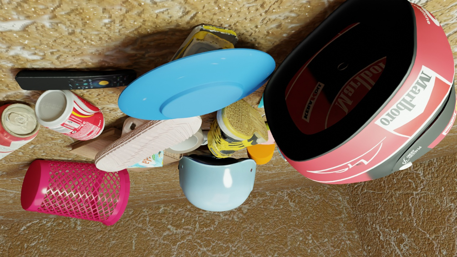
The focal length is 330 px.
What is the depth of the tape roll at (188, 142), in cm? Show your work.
Opposite edges: (166, 151), (201, 129)
True span across the line of sight ≈ 9.5 cm
Span in pixels = sqrt((201 - 166)^2 + (151 - 129)^2) = 41 px
Depth = focal length * true span / span in pixels = 330 * 9.5 / 41 = 76.5 cm
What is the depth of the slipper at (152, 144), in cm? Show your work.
Opposite edges: (95, 166), (200, 116)
True span across the line of sight ≈ 23.4 cm
Span in pixels = sqrt((200 - 95)^2 + (166 - 116)^2) = 116 px
Depth = focal length * true span / span in pixels = 330 * 23.4 / 116 = 66.6 cm
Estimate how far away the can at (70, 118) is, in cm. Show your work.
Opposite edges: (36, 101), (104, 127)
True span across the line of sight ≈ 11.5 cm
Span in pixels = sqrt((104 - 36)^2 + (127 - 101)^2) = 73 px
Depth = focal length * true span / span in pixels = 330 * 11.5 / 73 = 52.0 cm
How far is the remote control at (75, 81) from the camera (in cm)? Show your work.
Opposite edges: (15, 79), (134, 79)
True span across the line of sight ≈ 16.7 cm
Span in pixels = 134 - 15 = 119 px
Depth = focal length * true span / span in pixels = 330 * 16.7 / 119 = 46.3 cm
